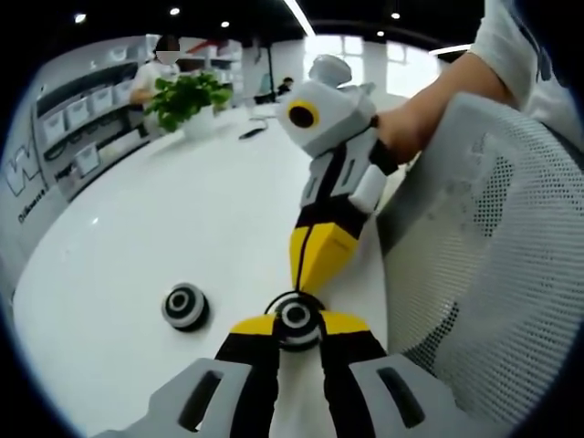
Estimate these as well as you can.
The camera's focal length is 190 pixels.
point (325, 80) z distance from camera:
12.8 centimetres
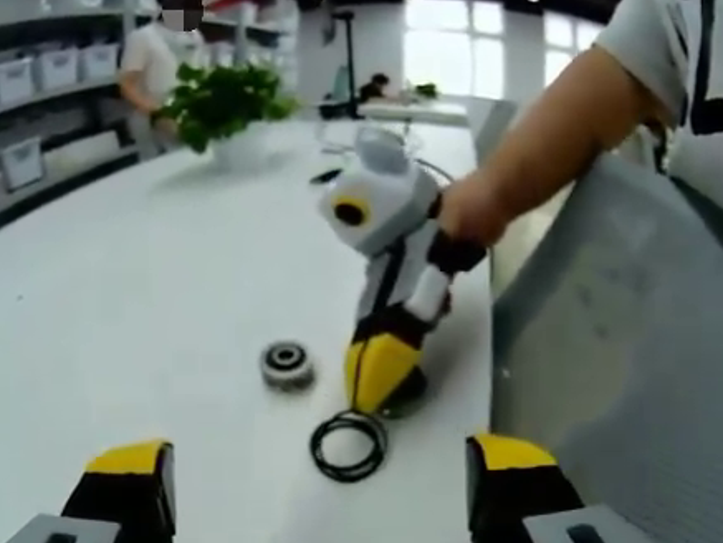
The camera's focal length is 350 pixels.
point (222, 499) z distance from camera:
16.6 centimetres
